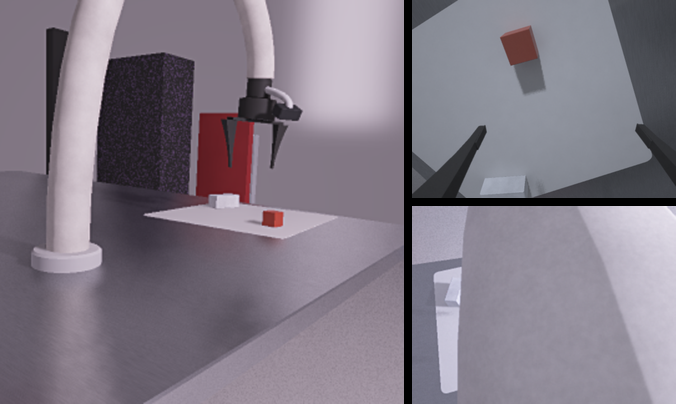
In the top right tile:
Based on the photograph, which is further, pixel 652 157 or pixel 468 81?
pixel 652 157

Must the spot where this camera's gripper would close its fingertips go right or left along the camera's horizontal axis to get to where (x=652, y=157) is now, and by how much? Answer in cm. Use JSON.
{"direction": "right", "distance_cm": 17.9}

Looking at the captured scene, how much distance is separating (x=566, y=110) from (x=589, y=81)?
0.176 feet

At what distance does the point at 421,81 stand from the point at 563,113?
204 mm

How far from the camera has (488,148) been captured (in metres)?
0.301

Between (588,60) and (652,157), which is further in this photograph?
(652,157)

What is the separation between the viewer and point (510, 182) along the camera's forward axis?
1.053 feet

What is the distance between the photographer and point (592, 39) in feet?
0.710

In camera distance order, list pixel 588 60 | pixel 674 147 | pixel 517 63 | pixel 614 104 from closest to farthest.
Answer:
pixel 517 63 < pixel 588 60 < pixel 614 104 < pixel 674 147

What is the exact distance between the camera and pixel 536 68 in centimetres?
23.3

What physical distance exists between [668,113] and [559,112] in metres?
0.165

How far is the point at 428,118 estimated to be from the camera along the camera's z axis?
0.271 m

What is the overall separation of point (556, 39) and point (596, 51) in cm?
5.1

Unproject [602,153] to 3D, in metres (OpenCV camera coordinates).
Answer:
(0.101, 0.094, 0.307)

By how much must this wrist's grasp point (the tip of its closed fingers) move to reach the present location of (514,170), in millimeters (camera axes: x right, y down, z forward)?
(-66, 112, 199)

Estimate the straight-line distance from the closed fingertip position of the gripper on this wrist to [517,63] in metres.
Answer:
0.100

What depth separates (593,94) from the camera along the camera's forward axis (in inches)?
9.92

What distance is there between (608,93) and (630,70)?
41mm

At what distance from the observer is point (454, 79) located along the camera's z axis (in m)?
0.240

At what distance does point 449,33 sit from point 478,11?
1.77 inches

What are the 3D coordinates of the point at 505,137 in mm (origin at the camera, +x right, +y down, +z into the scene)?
(-63, 62, 289)

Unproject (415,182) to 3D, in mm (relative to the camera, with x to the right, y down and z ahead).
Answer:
(-1119, 724, 1548)

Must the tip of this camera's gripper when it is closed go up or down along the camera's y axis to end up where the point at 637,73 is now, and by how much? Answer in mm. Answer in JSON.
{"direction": "up", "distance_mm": 55}

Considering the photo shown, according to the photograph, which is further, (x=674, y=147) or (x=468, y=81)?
(x=674, y=147)

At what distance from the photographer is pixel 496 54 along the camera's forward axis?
0.224 m

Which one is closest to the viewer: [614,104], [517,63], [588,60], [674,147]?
[517,63]

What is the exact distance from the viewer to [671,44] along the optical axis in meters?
0.220
